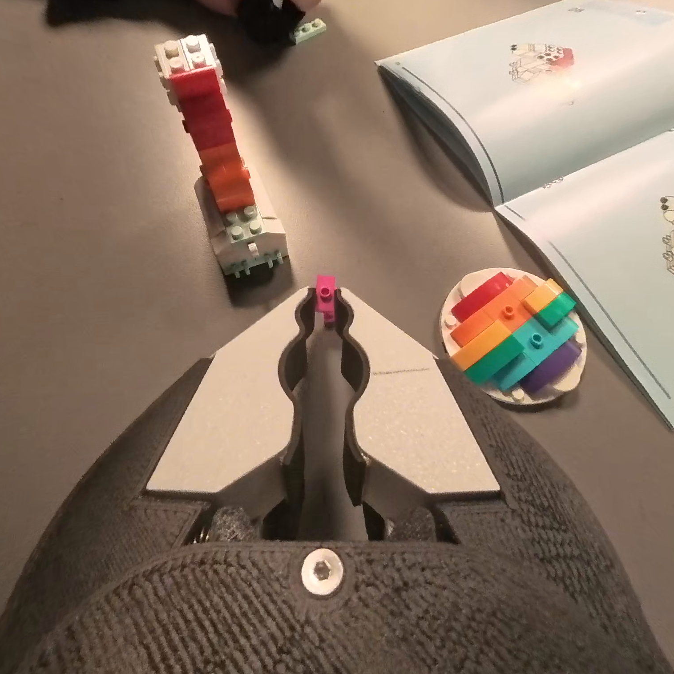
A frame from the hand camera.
depth check: point (534, 223) vs the pink plate seen at (324, 297), which is farther point (534, 223)
Of point (274, 536) and point (397, 391), which lies nearer to the camera? point (397, 391)
What's the distance from my viewpoint to point (91, 218) (cm)? 17.5 cm
Measure the tower seen at (218, 164) to the pink plate seen at (324, 297), straight line. Answer in cm. 7.0 cm
Nearer to camera: point (472, 279), or the tower seen at (218, 164)? the tower seen at (218, 164)
What's the straight distance from point (274, 536) over to point (91, 218) (cm)? 17.2 cm
For this image, is point (455, 67) less than 10 cm away from the camera? Return a boolean. false
Tell me the distance from the viewpoint to point (408, 243). Answer in cm. 17.9 cm
